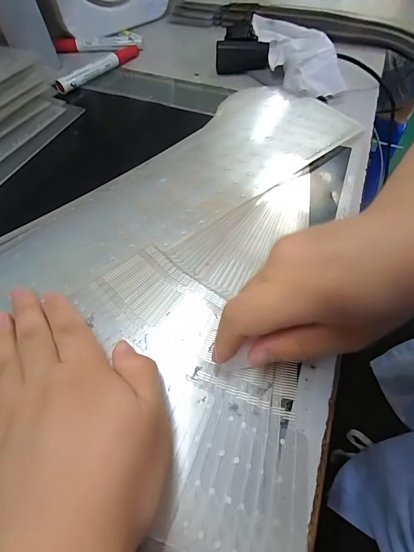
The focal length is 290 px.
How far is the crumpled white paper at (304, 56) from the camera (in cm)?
37.9
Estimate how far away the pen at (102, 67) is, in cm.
39.1
